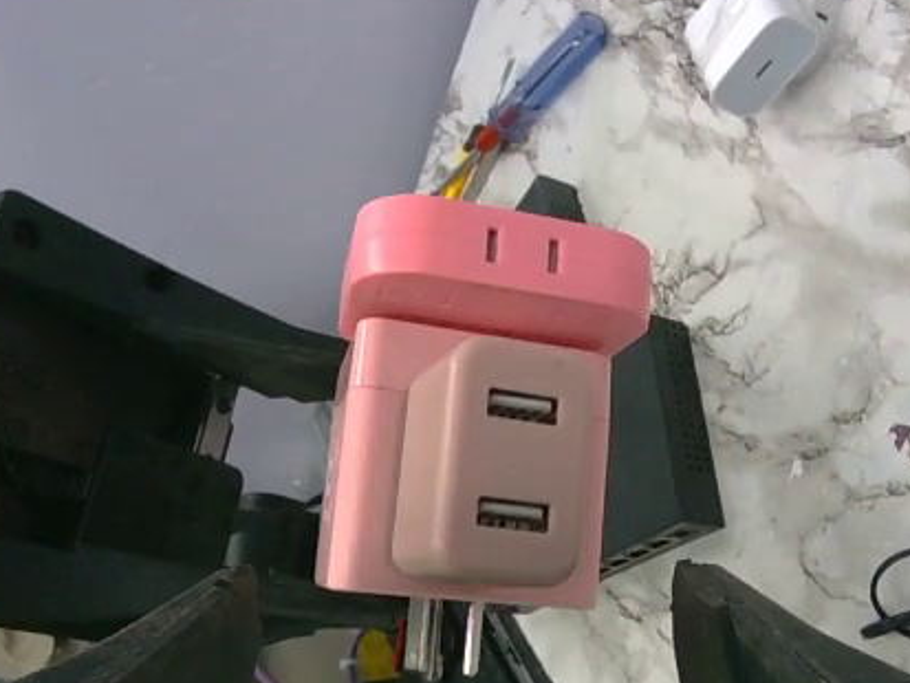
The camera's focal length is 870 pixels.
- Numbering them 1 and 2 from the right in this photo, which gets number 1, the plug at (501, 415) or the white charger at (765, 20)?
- the white charger
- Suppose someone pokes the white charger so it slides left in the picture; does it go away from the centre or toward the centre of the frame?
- toward the centre
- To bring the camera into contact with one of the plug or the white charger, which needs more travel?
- the white charger
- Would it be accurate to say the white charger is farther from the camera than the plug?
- yes
